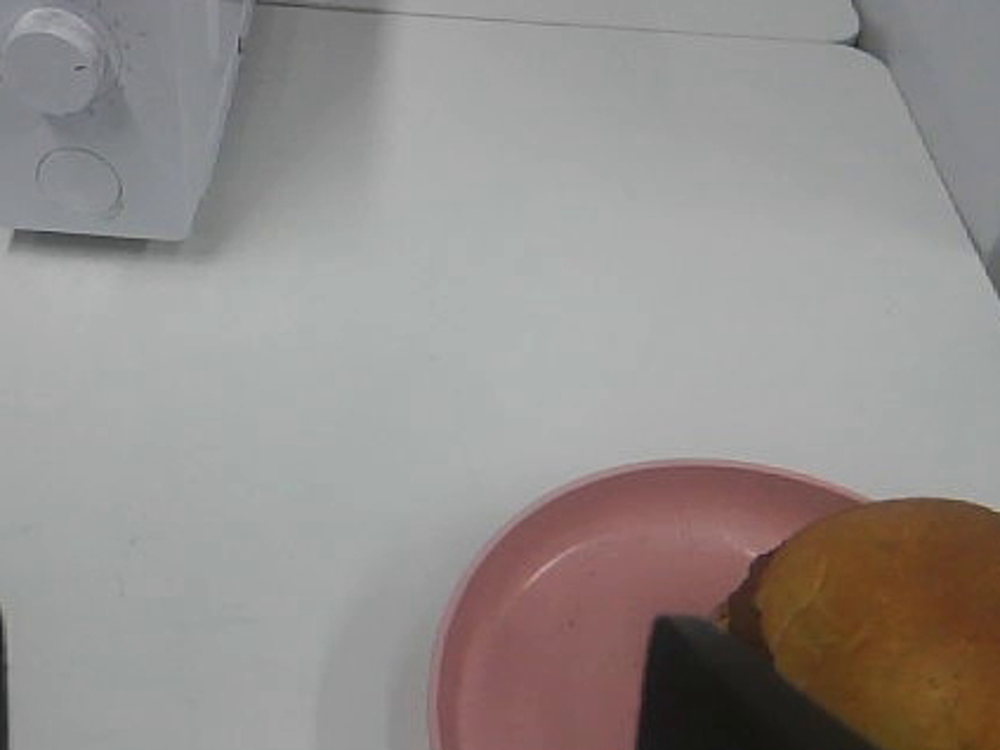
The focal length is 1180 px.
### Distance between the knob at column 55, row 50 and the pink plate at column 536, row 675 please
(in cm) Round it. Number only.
28

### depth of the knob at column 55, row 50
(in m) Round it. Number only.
0.44

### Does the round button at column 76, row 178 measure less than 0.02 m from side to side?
nope

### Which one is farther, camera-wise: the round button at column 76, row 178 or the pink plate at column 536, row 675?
round button

